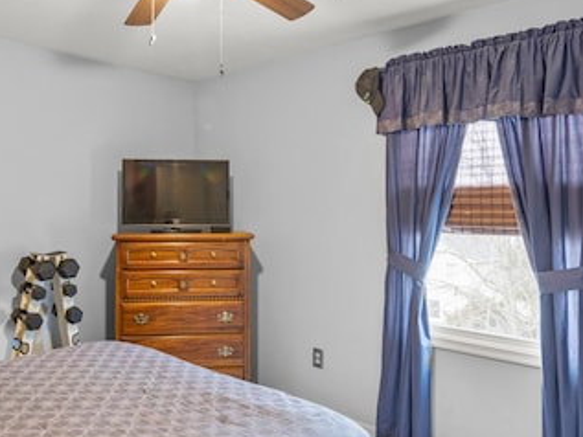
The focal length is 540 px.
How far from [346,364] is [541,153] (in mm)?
1646

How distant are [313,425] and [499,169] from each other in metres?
1.84

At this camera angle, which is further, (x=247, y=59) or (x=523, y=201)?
(x=247, y=59)

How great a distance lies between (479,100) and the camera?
9.32ft

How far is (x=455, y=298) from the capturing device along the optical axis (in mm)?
3111

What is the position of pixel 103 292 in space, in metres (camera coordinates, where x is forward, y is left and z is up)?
(3.69, 1.34, -0.53)

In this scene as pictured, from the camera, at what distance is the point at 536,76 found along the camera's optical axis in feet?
8.75

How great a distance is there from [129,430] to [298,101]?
8.60 feet

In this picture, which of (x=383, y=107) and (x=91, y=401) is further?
(x=383, y=107)

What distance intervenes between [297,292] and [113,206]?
56.6 inches

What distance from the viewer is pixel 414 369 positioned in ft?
9.87

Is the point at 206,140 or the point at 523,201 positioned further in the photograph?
the point at 206,140

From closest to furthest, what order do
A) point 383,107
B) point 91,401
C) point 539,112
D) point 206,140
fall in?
point 91,401 → point 539,112 → point 383,107 → point 206,140

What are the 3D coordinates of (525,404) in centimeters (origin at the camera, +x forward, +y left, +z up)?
(279, -113, -92)

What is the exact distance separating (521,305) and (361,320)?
35.0 inches

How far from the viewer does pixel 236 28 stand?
3.09 meters

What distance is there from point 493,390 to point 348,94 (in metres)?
1.86

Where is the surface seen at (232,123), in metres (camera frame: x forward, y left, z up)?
(4.05, 0.46, 0.71)

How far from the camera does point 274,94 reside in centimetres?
377

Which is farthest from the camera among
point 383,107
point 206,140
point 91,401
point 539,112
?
point 206,140

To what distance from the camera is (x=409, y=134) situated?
3.10 m

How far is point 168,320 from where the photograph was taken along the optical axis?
332cm

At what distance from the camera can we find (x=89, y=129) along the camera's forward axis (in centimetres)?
360
